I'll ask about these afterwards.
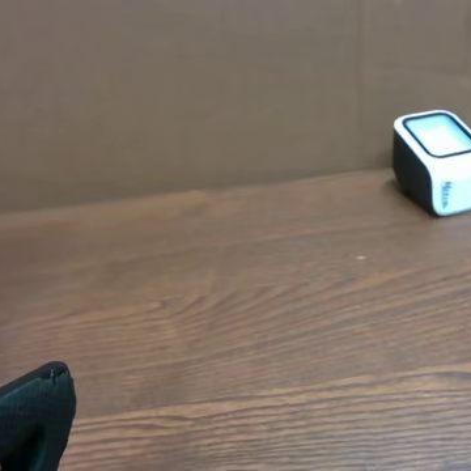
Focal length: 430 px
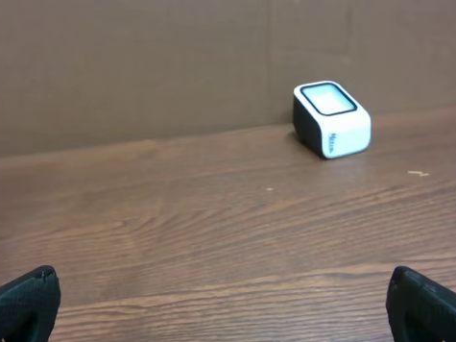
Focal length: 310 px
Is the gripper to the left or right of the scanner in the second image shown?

left

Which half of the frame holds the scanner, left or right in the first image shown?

right

